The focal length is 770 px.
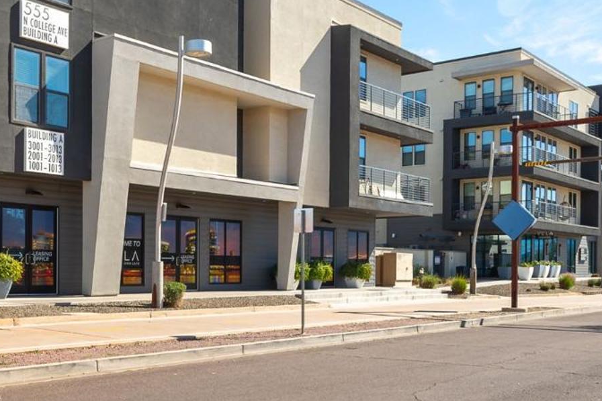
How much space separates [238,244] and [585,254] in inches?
1589

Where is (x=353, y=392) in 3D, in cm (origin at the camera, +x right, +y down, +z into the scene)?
(63, 237, 942)

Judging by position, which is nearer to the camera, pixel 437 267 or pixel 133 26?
pixel 133 26

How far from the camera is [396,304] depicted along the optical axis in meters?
27.3

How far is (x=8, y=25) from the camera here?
21255mm

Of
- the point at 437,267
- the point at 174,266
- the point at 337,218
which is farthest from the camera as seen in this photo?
the point at 437,267

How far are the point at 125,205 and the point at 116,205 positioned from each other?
0.26m

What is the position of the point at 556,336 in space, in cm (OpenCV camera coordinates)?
(553, 301, 1723)

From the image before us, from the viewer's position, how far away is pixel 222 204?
93.9ft

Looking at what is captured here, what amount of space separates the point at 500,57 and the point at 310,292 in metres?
29.4

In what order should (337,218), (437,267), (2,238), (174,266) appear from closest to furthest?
(2,238) → (174,266) → (337,218) → (437,267)

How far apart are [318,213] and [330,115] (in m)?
4.15

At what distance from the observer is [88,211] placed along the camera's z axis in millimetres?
22596

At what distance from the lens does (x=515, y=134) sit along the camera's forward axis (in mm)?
25689

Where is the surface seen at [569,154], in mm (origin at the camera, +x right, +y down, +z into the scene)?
(19619, -3219, 59549)

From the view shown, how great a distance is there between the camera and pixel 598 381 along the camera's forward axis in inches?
420

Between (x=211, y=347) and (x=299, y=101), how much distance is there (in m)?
18.0

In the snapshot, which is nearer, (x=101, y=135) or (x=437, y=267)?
(x=101, y=135)

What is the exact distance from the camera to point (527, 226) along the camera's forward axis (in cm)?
2408

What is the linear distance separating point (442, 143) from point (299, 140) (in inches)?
1019

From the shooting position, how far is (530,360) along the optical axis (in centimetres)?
1295

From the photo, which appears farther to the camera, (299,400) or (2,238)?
(2,238)

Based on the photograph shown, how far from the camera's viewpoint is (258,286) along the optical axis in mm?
30225
